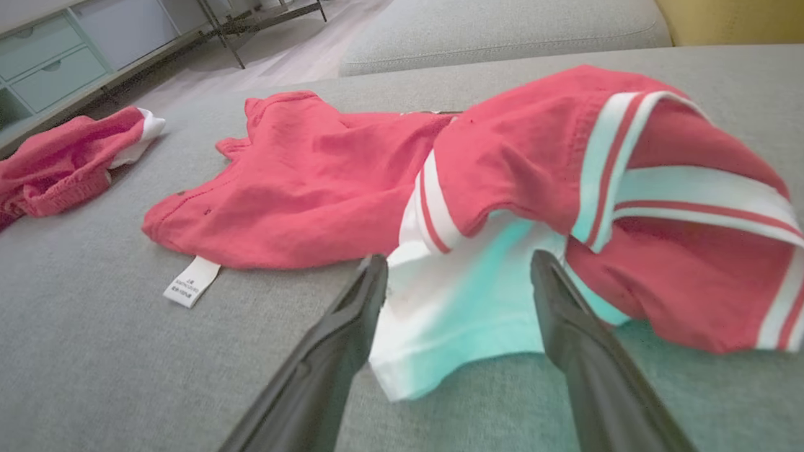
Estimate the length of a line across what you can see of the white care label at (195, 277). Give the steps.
Actual size ≈ 3.2 cm
Opposite edges: (175, 301), (209, 261)
Size in the image = √((209 - 175)² + (301 - 261)²) = 52 px
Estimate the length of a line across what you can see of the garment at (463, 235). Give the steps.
Actual size ≈ 30.9 cm
Opposite edges: (208, 258), (789, 206)
Size in the image = √((789 - 208)² + (258 - 206)²) = 583 px
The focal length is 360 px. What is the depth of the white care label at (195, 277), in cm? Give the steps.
Distance from the camera = focal length · actual size / size in the image = 360 · 3.2 / 52 = 22.2 cm
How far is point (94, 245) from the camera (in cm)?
28.2
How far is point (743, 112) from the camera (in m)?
0.237
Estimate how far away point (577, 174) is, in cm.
13.1
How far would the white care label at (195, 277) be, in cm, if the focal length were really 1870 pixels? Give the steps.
Distance from the camera = focal length · actual size / size in the image = 1870 · 3.2 / 52 = 115.1 cm
